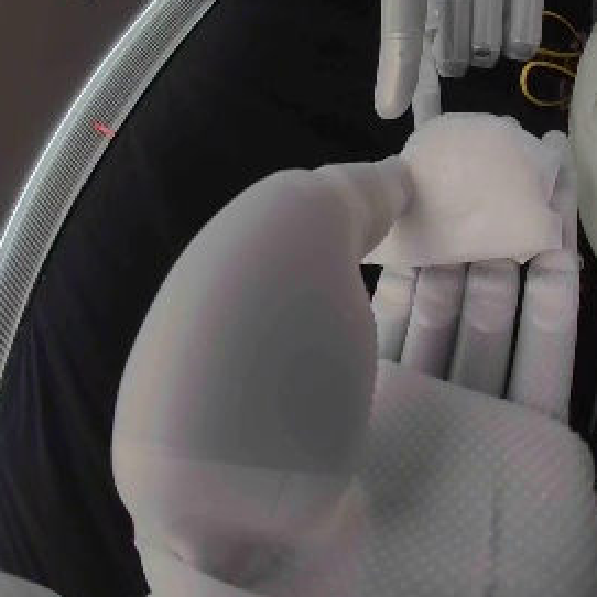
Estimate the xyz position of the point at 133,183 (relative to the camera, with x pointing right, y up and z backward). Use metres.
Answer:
(-0.672, 0.336, -1.067)

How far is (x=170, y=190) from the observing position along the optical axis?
979 millimetres

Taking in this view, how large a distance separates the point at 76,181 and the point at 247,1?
106.5 cm

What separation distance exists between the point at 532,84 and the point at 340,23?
0.875m

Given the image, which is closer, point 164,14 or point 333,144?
point 333,144

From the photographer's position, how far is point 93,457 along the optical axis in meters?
0.840

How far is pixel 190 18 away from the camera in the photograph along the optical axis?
1.179m

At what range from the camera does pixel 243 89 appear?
0.965m

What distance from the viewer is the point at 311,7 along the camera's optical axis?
942 mm

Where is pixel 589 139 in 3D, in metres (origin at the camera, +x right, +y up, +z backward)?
(0.137, 0.053, -0.088)

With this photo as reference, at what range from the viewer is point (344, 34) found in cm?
85.2

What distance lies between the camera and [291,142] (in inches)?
33.04

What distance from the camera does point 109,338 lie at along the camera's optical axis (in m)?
0.932

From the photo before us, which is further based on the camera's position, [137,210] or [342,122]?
[137,210]

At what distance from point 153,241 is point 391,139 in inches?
31.80

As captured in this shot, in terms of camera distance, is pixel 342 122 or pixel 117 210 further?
pixel 117 210

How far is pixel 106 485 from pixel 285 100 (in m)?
1.144
